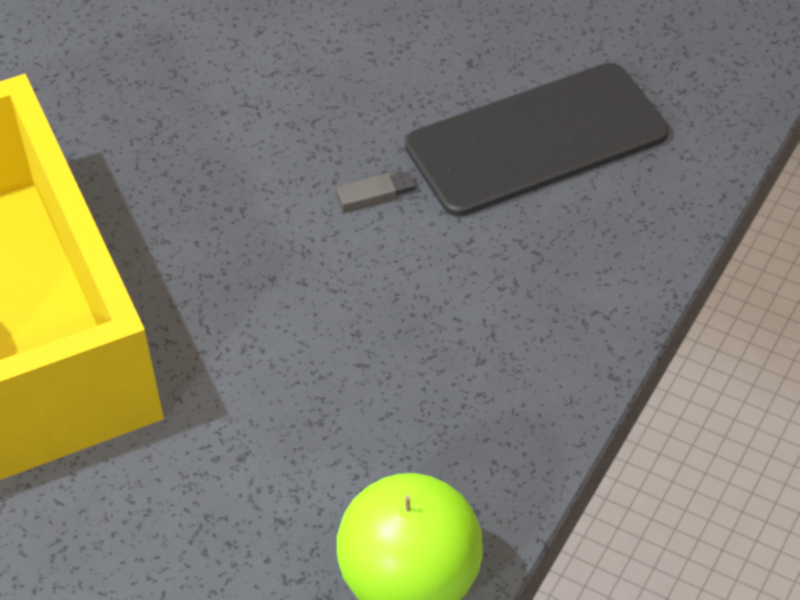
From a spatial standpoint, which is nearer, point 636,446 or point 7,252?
point 7,252

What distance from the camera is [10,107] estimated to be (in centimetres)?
101.4

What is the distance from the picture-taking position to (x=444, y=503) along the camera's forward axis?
2.788 feet

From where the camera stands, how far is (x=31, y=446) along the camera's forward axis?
92.8cm

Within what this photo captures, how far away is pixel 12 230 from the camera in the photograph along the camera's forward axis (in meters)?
1.041

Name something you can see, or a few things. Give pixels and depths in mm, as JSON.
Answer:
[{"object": "phone", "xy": [535, 138], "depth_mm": 1068}]

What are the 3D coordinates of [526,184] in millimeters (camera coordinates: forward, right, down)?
(1046, 72, -66)

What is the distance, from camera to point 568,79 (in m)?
1.098

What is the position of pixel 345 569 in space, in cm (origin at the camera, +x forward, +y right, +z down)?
(85.4, -2.5, 12.5)

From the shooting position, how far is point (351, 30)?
114.3 centimetres

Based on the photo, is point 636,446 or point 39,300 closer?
point 39,300

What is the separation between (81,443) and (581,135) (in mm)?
341

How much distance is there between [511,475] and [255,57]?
1.125 feet

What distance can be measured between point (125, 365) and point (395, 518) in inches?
6.57

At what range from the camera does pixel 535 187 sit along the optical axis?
1050 millimetres

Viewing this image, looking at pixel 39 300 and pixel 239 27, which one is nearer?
pixel 39 300

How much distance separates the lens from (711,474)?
77.84 inches

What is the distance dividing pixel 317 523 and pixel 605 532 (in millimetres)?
1060
